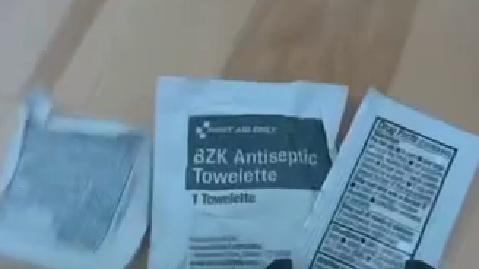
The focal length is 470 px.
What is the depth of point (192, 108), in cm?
11.5
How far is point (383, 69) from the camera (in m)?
0.117
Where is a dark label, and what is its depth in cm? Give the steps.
Position in the image: (253, 151)
Edge pixels: (189, 152), (327, 152)
Size in the image = 327 - 189 = 138 px
True size: about 3.3 cm
Depth = focal length * true size / size in the image = 470 * 3.3 / 138 = 11.2 cm
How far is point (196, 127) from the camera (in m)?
0.113
